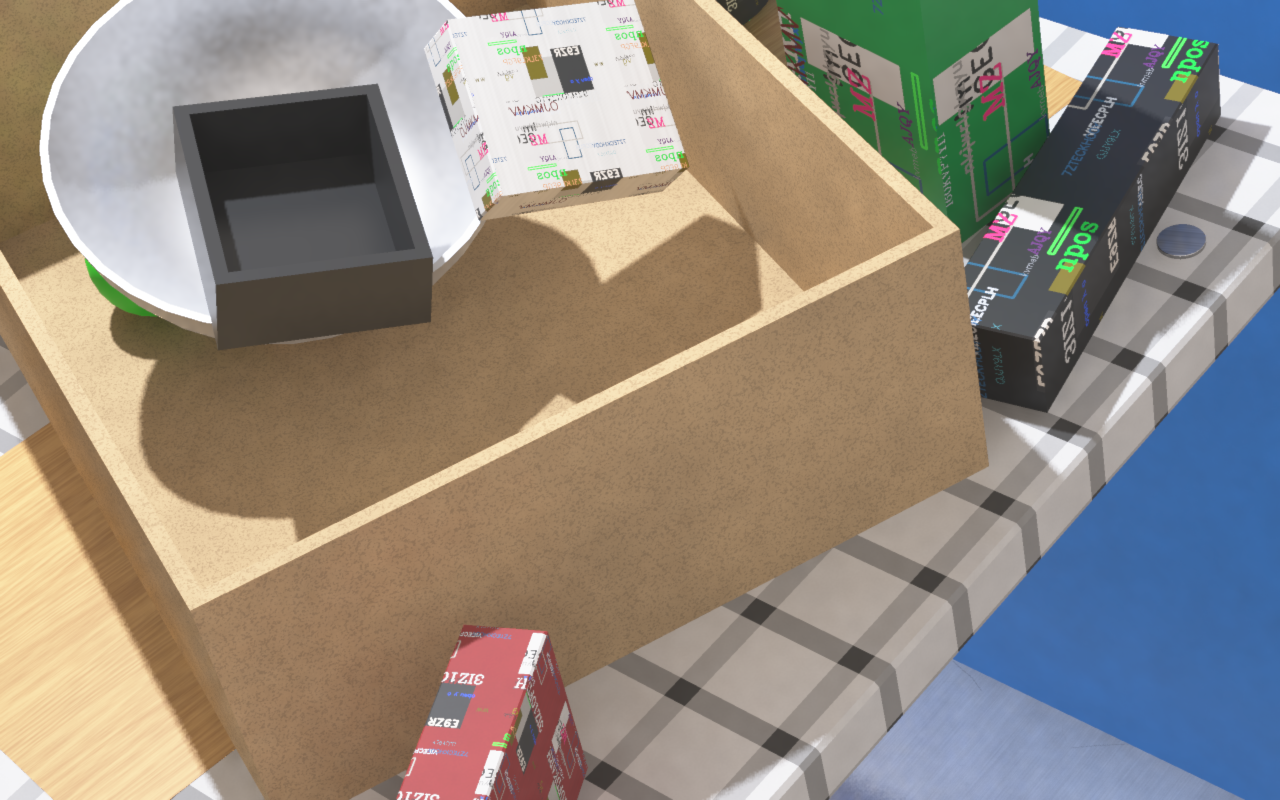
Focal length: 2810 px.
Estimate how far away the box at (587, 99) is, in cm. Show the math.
True span ≈ 9.1 cm
Opposite edges: (447, 122), (663, 88)
Span in the image = √((663 - 447)² + (122 - 88)²) = 219 px
Distance from the camera = focal length · true span / span in the image = 2810 · 9.1 / 219 = 116.8 cm
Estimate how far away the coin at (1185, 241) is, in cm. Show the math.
True span ≈ 2.0 cm
Opposite edges: (1156, 241), (1205, 241)
Span in the image = 1205 - 1156 = 49 px
Distance from the camera = focal length · true span / span in the image = 2810 · 2.0 / 49 = 114.7 cm
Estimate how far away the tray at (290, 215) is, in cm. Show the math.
True span ≈ 8.7 cm
Opposite edges: (189, 229), (414, 199)
Span in the image = √((414 - 189)² + (229 - 199)²) = 227 px
Distance from the camera = focal length · true span / span in the image = 2810 · 8.7 / 227 = 107.7 cm
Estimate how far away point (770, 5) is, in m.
1.314
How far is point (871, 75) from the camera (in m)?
1.136
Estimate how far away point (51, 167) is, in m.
1.128
